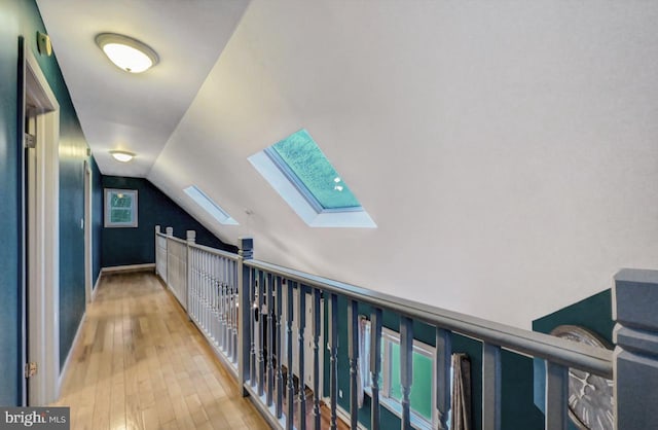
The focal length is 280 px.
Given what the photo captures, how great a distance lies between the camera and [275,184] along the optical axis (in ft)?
10.9

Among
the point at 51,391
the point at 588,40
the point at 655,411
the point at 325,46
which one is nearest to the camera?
the point at 655,411

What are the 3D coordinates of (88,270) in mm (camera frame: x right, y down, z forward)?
(-3246, 744, 3801)

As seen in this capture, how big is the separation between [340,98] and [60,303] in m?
2.47

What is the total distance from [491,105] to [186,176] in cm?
511

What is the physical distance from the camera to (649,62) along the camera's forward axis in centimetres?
87

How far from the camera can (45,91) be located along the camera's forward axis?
1.70 meters

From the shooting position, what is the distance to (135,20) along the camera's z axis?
165cm

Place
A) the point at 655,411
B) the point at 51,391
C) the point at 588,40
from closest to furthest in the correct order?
the point at 655,411 < the point at 588,40 < the point at 51,391

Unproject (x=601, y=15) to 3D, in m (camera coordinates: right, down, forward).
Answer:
(0.85, -0.62, 0.88)

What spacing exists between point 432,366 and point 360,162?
8.63ft

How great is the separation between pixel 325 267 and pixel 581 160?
315 cm

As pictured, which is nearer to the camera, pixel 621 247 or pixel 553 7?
pixel 553 7

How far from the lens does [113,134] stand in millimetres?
3779

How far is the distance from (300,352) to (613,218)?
1491 millimetres

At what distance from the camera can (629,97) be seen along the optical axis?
0.94m

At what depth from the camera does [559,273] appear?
4.83ft

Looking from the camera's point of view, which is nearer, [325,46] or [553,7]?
[553,7]

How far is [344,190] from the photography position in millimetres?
2885

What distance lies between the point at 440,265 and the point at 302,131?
5.24ft

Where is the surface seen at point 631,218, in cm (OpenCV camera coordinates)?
(121, 1, 113)

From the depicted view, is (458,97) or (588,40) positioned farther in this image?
(458,97)

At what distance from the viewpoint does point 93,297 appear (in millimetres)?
4172
